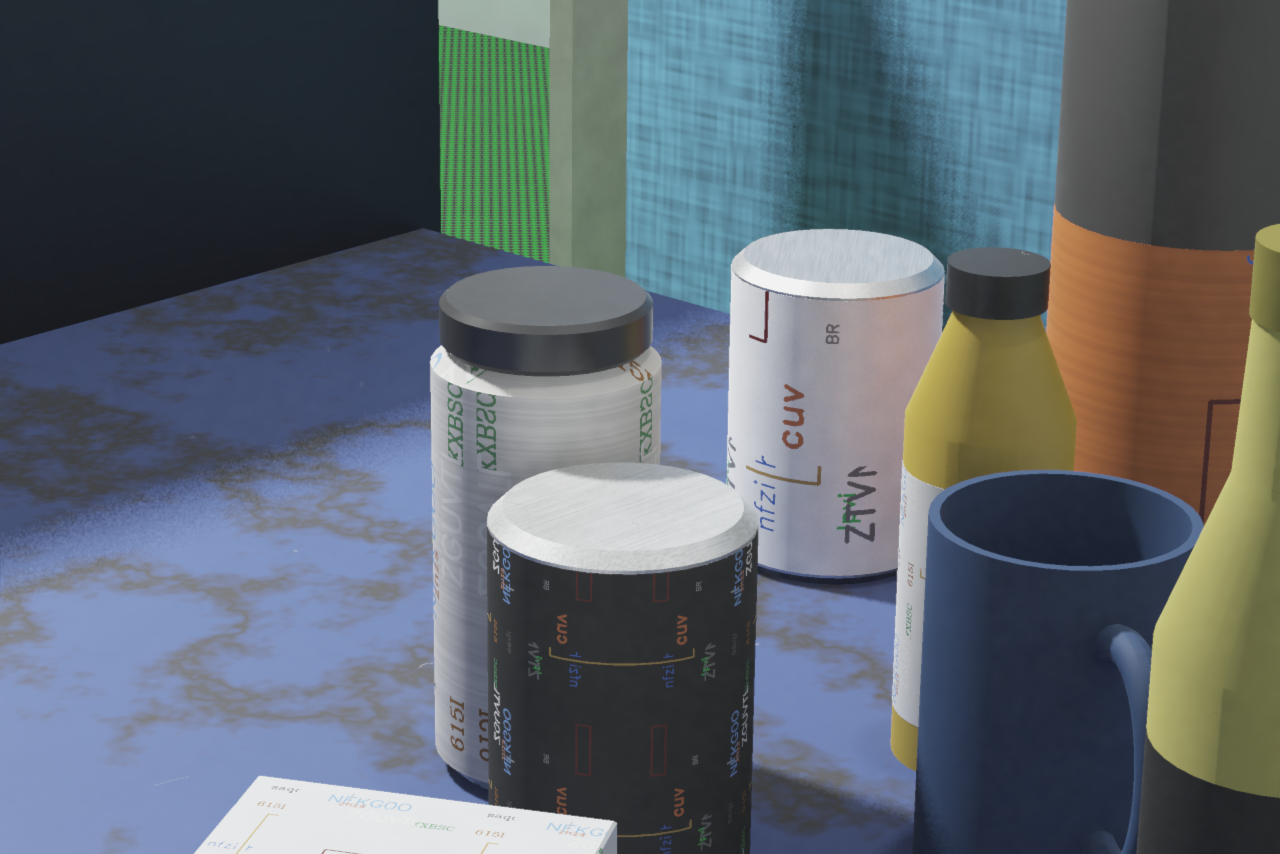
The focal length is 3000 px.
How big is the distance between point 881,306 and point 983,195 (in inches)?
17.40

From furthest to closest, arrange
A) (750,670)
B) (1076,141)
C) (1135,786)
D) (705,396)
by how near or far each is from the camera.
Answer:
(705,396) → (1076,141) → (750,670) → (1135,786)

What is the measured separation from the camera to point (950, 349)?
87.5 cm

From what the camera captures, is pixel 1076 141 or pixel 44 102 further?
pixel 44 102

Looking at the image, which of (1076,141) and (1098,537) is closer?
(1098,537)

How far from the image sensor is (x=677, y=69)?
5.101ft

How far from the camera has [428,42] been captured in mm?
1437

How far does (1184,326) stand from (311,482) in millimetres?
375

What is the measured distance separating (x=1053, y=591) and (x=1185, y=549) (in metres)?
0.040

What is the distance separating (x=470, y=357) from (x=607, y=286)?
51mm

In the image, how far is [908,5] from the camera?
4.735 ft

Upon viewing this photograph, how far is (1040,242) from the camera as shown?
142.5cm

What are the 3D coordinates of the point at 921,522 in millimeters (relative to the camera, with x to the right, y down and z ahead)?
(83, 28, 887)

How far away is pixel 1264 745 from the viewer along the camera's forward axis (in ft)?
2.107

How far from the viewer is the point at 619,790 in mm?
805

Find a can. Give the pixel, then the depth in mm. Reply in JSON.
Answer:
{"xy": [625, 653], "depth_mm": 792}

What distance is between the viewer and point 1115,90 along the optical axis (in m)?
0.893

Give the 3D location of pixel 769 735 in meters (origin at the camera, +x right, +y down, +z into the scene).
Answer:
(0.040, 0.096, 0.935)
